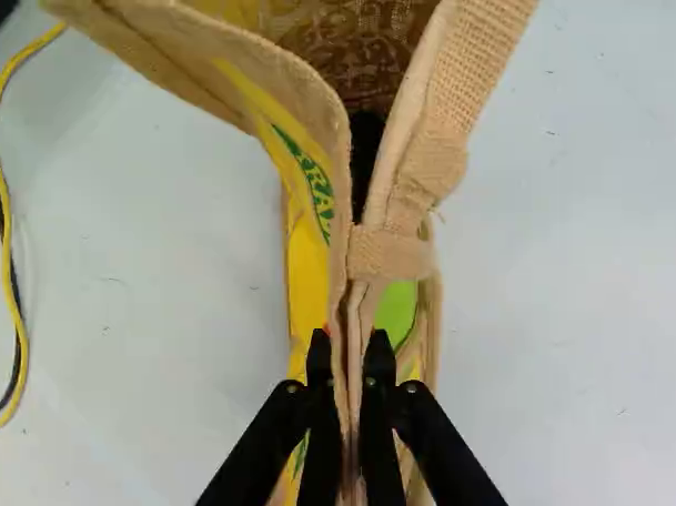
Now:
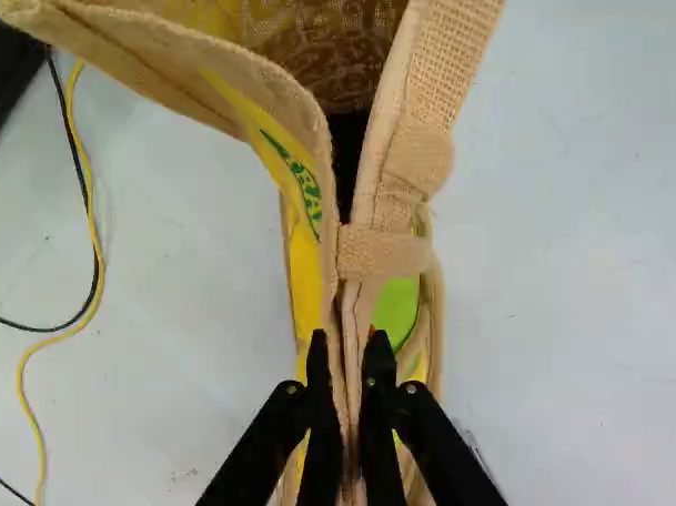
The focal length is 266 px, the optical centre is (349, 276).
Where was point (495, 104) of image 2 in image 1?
[587, 100]
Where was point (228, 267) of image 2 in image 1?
[192, 346]
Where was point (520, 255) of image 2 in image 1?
[635, 321]
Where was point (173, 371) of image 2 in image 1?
[119, 491]
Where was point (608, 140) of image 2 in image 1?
out of view
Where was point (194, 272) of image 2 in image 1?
[144, 353]
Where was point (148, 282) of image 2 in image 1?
[81, 366]
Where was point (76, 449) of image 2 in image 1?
out of view
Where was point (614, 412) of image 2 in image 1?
out of view
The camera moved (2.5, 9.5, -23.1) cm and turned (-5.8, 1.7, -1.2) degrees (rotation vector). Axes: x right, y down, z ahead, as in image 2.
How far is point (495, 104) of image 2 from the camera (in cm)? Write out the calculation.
In image 1: (587, 100)
Lens distortion: too large to triangulate
Depth ≈ 61.4 cm
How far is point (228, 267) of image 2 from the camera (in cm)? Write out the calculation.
In image 1: (192, 346)
Lens distortion: small
With the camera's turn undone = (192, 346) rotated by (5.8, -1.7, 1.2) degrees = (183, 316)
Disparity in y = 316 − 267 = 49 px
Pixels from centre = 316 − 276 = 40 px
Depth = (focal length × move down − pixels from centre × move ahead) / disparity = (266 × 9.5 − 40 × (-23.1)) / 49 = (2527 − (-924)) / 49 = 3451 / 49 = 70.4 cm
